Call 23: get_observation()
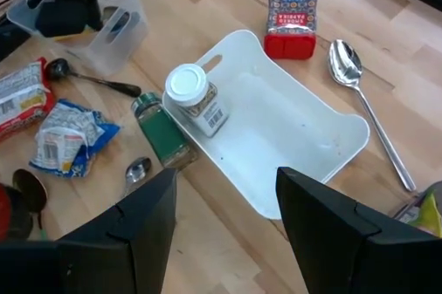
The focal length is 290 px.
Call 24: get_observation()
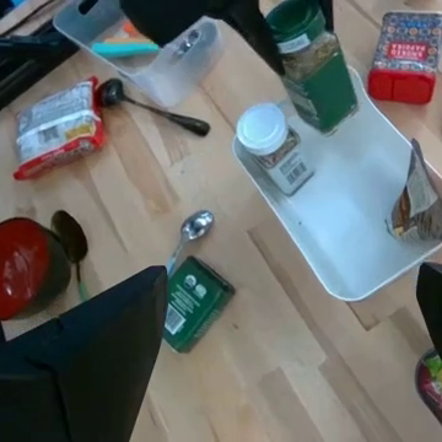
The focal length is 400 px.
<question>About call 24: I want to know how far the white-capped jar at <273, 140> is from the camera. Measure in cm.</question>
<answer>The depth is 33.6 centimeters.</answer>
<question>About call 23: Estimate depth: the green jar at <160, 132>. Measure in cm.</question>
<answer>36.0 centimeters or so.</answer>
